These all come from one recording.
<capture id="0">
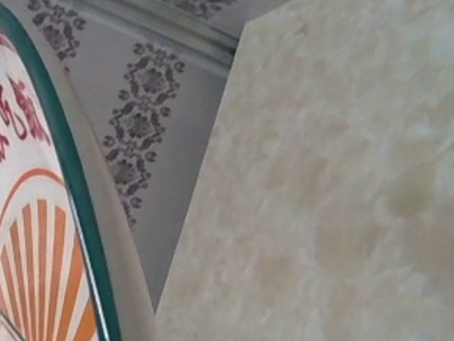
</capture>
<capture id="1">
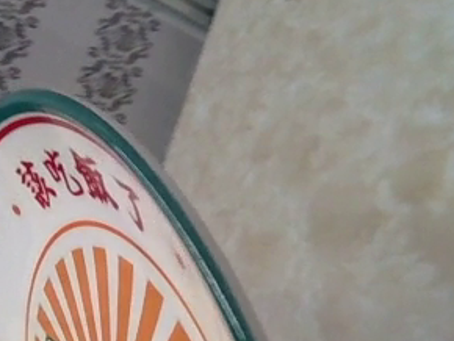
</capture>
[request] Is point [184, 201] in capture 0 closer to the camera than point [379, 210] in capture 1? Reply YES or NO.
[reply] NO
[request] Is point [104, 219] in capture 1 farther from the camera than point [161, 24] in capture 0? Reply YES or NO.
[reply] NO
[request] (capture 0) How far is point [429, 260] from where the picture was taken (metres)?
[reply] 0.358
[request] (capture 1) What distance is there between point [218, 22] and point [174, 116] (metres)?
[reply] 0.131
